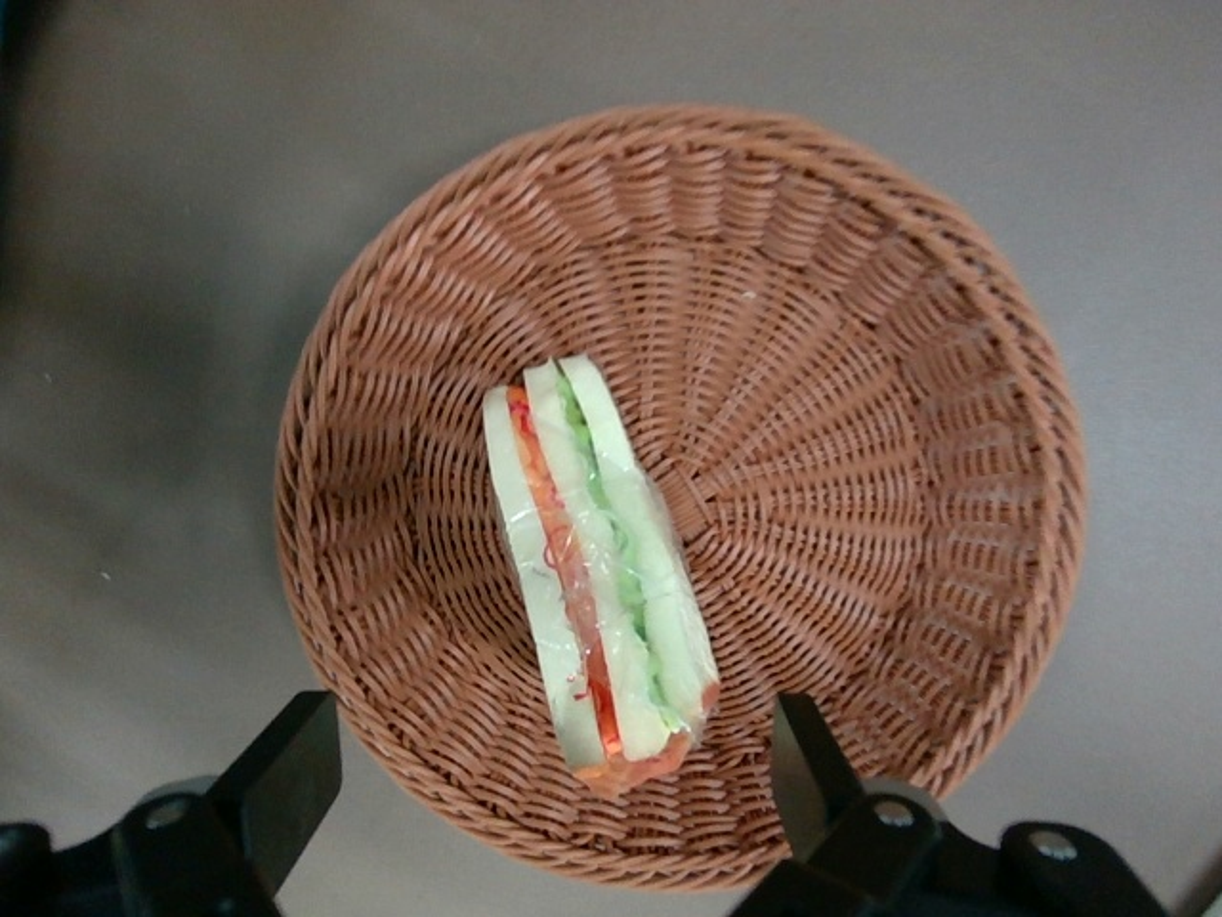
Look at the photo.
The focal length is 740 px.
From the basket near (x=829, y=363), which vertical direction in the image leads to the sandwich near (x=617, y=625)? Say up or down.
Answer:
down
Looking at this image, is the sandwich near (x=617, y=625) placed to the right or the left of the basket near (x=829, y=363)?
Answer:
left
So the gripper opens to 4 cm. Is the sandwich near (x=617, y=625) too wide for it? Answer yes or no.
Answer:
yes
